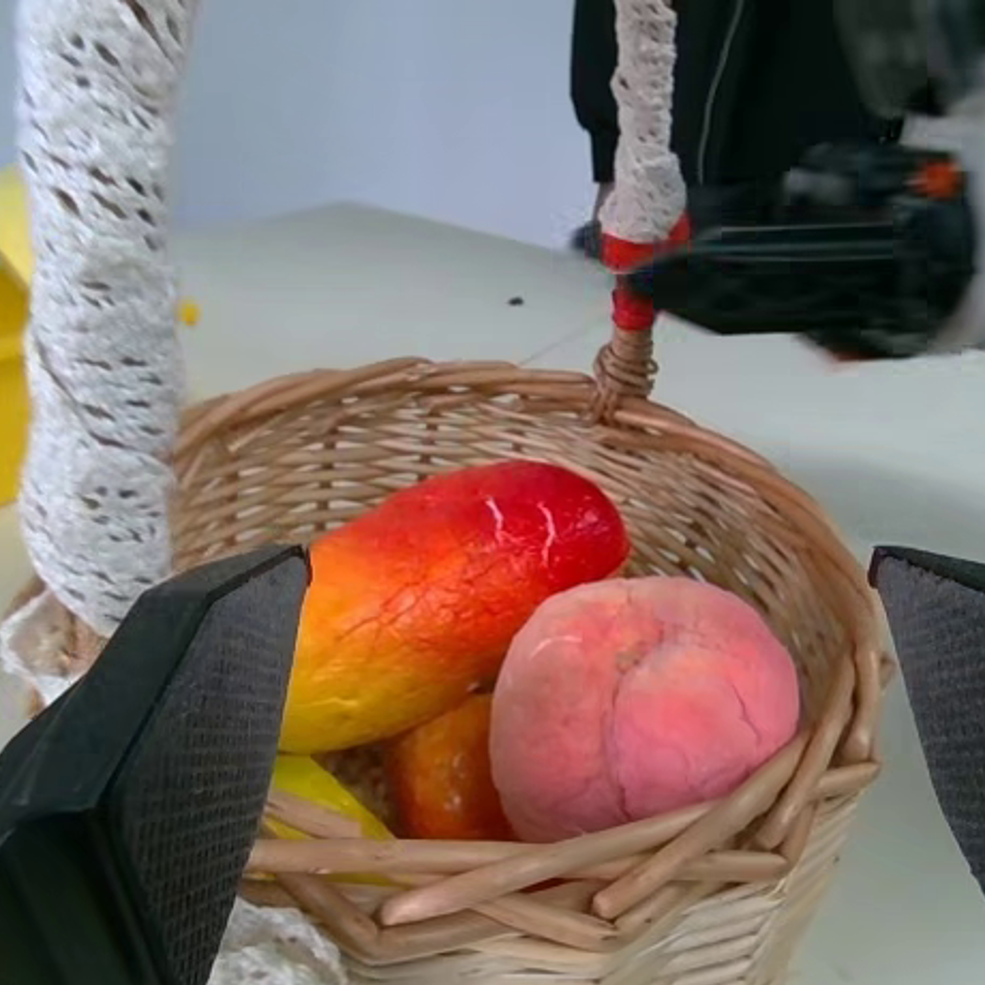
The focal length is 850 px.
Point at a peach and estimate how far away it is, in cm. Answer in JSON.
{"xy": [634, 696], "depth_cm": 16.0}
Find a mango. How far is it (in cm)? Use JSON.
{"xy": [431, 592], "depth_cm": 20.6}
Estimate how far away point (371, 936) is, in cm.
12.2
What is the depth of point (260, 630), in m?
0.089
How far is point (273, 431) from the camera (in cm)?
26.8
